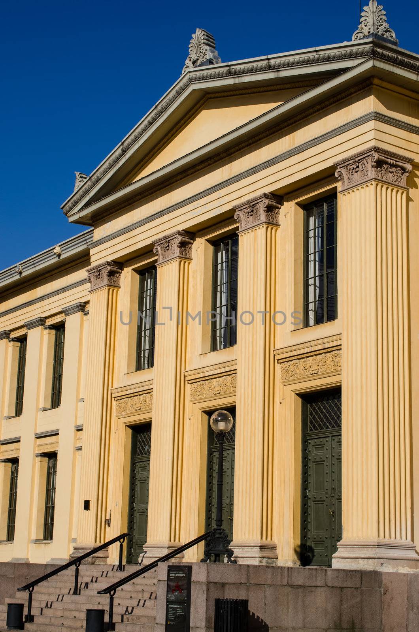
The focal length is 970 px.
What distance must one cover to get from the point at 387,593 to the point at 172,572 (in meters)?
3.65

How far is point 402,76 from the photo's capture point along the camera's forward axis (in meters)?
18.3

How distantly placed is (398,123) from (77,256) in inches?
545

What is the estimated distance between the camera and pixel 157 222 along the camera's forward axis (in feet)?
80.4

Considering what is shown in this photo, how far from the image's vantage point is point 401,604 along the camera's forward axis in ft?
53.1

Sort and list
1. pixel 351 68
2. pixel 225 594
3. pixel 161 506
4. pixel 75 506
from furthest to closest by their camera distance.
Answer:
pixel 75 506 → pixel 161 506 → pixel 351 68 → pixel 225 594

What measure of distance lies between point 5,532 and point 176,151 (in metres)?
14.6

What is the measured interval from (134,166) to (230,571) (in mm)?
12911

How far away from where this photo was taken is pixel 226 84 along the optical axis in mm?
21969

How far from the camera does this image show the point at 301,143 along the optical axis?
2020cm

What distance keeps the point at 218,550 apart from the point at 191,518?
14.5 feet

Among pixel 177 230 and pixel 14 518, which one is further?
pixel 14 518

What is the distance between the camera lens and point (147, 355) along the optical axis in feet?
82.4

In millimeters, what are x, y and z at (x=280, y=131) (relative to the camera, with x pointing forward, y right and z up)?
(20828, 1524, 3961)

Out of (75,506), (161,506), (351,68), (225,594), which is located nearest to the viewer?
(225,594)

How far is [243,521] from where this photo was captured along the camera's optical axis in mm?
19766

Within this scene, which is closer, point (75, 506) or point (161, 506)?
point (161, 506)

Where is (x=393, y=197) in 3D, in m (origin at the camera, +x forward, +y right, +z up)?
(18.45, 3.51, 2.25)

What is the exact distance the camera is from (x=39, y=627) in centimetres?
1958

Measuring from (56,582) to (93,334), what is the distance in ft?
22.0

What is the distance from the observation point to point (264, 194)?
2086 centimetres

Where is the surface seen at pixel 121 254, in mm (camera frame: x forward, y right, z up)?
(25719, -2333, 1641)
